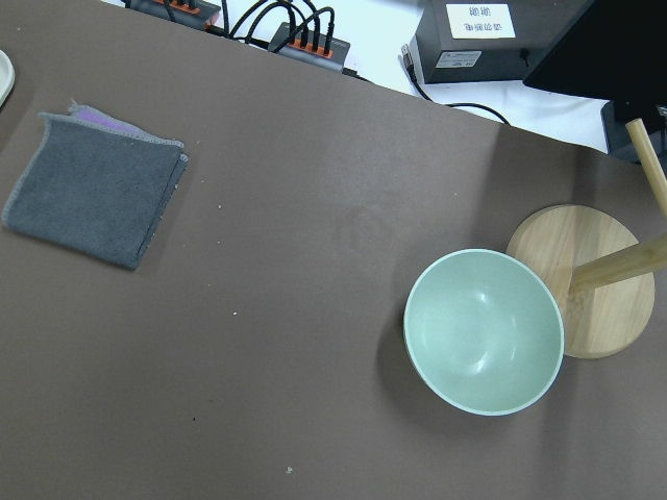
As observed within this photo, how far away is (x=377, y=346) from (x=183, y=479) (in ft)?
0.63

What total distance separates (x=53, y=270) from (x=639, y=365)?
0.54 m

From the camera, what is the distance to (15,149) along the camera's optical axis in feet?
1.46

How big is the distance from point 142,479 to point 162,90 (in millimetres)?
355

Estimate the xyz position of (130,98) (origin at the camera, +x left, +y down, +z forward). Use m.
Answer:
(0.200, -0.147, 0.472)

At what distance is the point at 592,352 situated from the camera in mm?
445

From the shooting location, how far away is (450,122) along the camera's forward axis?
0.51 meters

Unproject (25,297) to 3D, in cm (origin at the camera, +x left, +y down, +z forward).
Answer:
(26.5, 4.2, 41.1)

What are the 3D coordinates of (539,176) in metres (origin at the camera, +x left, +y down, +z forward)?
(-0.212, -0.075, 0.499)

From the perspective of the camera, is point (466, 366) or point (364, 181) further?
point (364, 181)

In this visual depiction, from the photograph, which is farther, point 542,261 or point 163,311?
point 542,261

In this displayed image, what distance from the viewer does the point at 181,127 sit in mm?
469

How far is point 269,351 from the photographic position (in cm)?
42.2

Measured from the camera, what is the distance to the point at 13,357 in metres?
0.40

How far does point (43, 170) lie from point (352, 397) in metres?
0.34

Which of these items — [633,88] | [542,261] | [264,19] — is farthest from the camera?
[264,19]

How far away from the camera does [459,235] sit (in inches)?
18.55

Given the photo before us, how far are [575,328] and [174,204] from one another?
0.39m

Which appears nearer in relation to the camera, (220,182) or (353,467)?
(353,467)

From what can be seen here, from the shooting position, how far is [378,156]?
0.48m

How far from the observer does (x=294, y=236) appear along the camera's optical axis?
0.45 meters

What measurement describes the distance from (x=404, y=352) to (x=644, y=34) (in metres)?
0.36

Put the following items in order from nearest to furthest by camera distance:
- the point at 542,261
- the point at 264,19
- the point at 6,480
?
the point at 6,480
the point at 542,261
the point at 264,19
